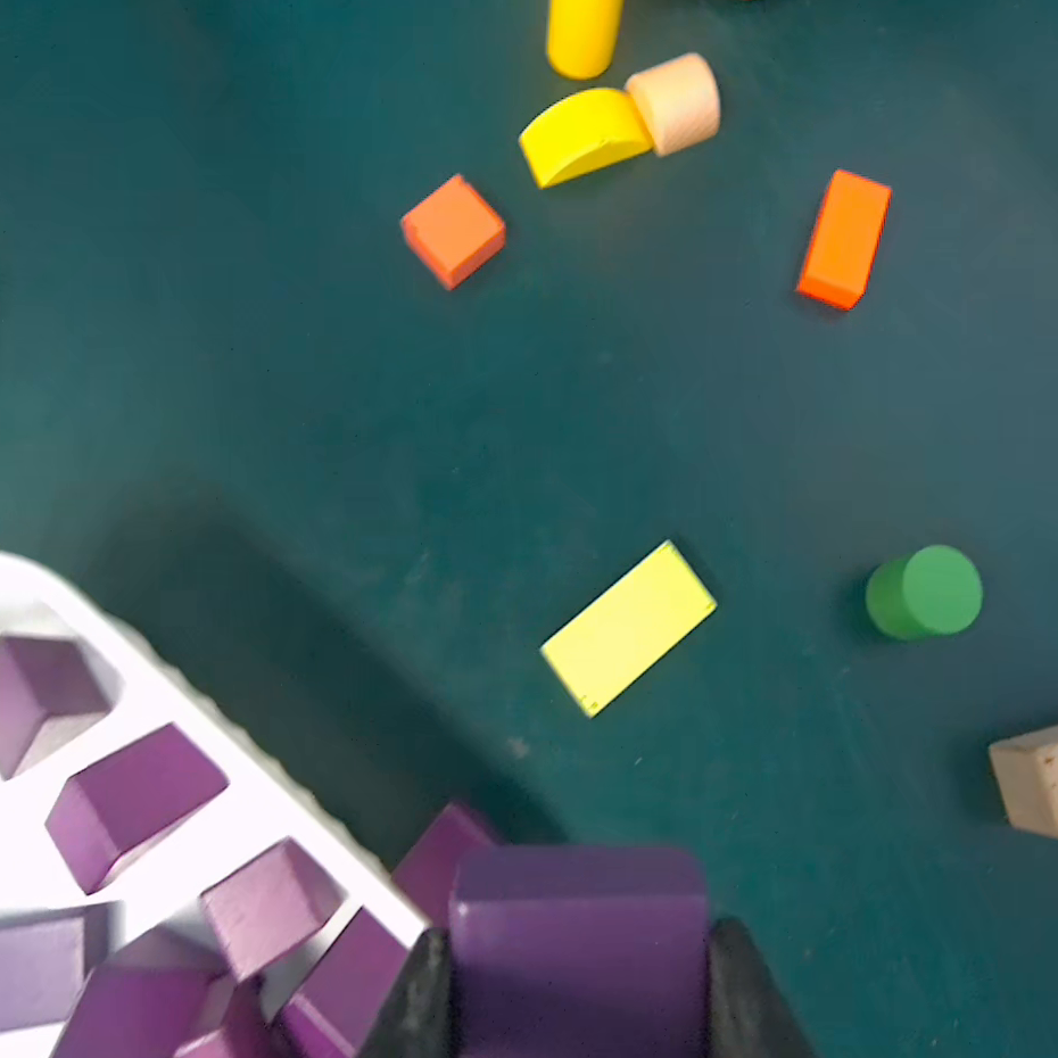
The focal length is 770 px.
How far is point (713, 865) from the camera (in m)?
0.283
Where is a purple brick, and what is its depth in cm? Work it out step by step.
Pixel: (579, 925)
Endpoints: (456, 1015), (705, 1015)
Size in the image = 705 - 456 = 249 px
Physical size: about 2.7 cm
Distance from the camera = focal length * physical size / size in the image = 770 * 2.7 / 249 = 8.3 cm
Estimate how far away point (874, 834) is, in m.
0.289
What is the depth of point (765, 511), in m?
0.312
